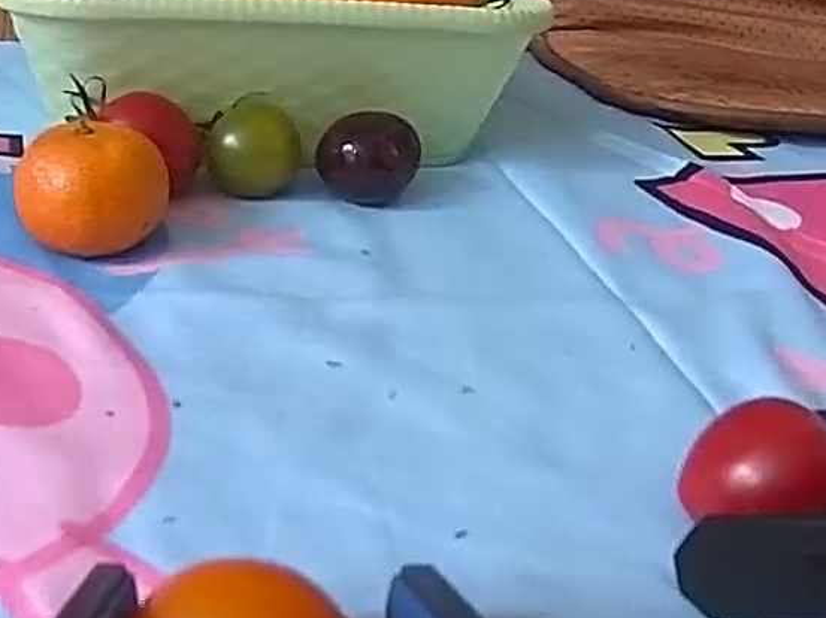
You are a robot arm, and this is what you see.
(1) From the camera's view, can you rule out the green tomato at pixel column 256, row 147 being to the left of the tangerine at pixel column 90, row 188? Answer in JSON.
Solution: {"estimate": "yes"}
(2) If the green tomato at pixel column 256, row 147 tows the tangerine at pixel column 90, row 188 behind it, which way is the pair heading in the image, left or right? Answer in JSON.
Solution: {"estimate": "right"}
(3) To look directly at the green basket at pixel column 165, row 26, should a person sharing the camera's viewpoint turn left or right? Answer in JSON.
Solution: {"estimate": "left"}
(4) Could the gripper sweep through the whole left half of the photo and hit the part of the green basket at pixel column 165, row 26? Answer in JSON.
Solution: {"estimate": "yes"}
